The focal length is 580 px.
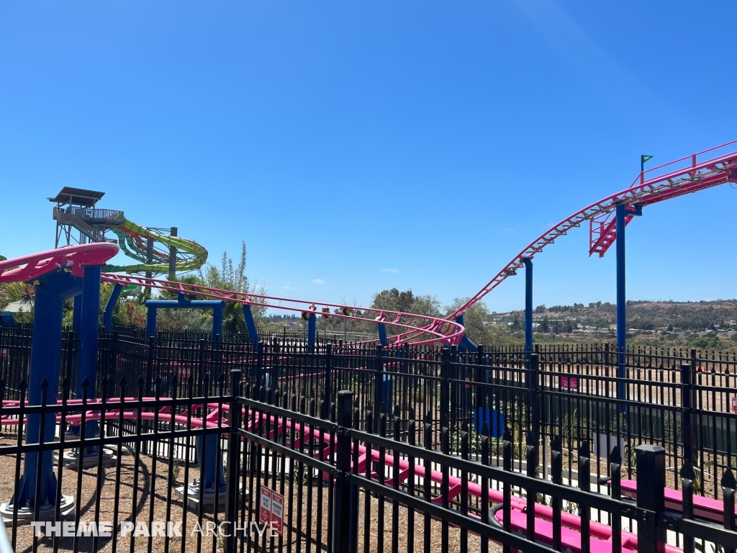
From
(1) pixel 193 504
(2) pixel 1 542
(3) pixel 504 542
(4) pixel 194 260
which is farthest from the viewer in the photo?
(4) pixel 194 260

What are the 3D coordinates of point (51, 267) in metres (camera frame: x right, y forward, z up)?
(-3.98, 7.29, 0.11)

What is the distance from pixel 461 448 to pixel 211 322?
32.3 m

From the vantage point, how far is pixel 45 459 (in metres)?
6.50

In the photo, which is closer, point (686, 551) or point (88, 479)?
point (686, 551)

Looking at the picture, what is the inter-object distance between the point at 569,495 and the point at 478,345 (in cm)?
792

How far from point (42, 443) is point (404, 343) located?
36.3ft

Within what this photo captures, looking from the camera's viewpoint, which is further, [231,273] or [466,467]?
[231,273]

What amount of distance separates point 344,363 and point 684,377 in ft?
16.1

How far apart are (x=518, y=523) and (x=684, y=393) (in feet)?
7.59

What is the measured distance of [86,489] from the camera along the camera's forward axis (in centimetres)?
738

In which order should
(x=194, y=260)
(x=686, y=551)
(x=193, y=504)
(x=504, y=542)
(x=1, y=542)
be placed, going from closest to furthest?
1. (x=1, y=542)
2. (x=686, y=551)
3. (x=504, y=542)
4. (x=193, y=504)
5. (x=194, y=260)

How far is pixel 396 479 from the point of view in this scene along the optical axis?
3850mm

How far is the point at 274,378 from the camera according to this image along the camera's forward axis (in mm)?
5945

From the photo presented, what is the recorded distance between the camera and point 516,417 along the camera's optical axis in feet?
39.9

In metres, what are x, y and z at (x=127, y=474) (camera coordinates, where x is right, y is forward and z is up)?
(-3.39, 8.19, -2.78)

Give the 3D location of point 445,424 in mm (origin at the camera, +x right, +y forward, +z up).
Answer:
(811, 6090, -1550)

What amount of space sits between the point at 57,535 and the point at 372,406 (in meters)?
6.16

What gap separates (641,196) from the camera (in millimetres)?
18422

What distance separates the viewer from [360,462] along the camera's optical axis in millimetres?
5801

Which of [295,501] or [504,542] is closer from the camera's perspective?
[504,542]

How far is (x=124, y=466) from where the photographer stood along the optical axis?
8156 mm

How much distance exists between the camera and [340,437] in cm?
341
